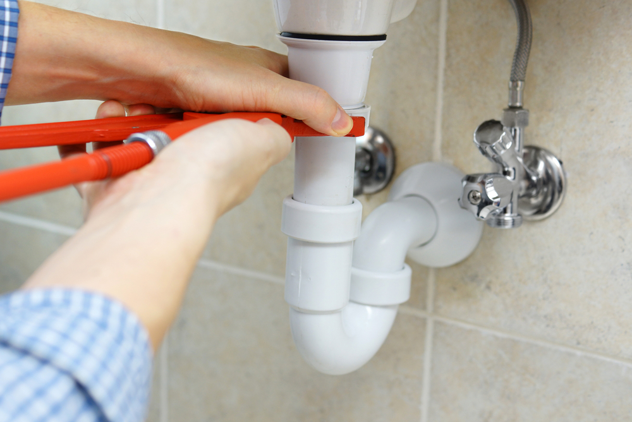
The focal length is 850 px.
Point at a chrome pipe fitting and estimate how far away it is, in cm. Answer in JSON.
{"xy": [513, 175], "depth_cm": 61.7}
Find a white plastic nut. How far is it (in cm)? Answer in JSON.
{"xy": [321, 222], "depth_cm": 57.5}
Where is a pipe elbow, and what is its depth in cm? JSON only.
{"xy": [341, 336], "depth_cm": 62.9}
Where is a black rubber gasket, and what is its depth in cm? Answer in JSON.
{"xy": [332, 37], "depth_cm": 53.9}
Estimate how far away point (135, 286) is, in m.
0.40
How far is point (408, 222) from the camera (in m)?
0.66
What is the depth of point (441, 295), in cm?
73.0
